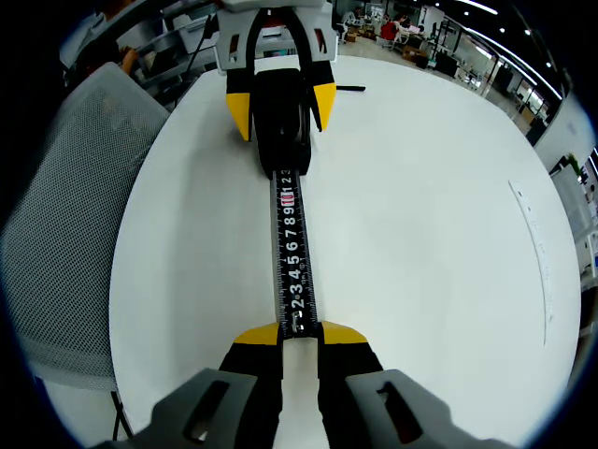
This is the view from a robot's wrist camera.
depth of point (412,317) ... 12.1 cm
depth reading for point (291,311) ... 11.7 cm
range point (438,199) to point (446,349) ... 14.2 cm
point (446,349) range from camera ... 10.6 cm
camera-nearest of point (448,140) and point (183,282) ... Point (183,282)
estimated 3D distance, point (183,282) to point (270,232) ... 8.3 cm
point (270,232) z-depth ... 15.2 cm
